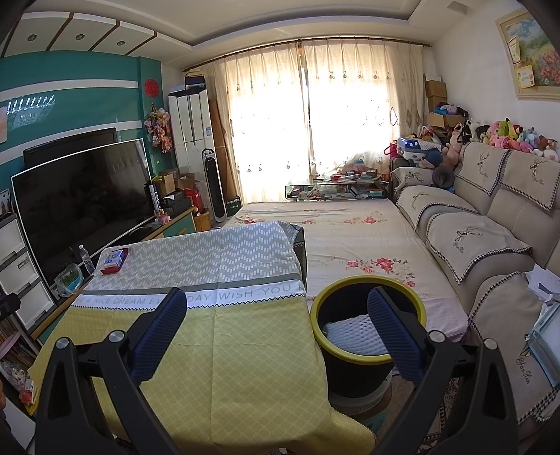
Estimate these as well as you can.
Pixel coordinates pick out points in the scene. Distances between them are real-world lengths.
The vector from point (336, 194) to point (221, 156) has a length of 1.61 m.
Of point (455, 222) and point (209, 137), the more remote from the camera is point (209, 137).
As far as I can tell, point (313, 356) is 0.27 m from the camera.
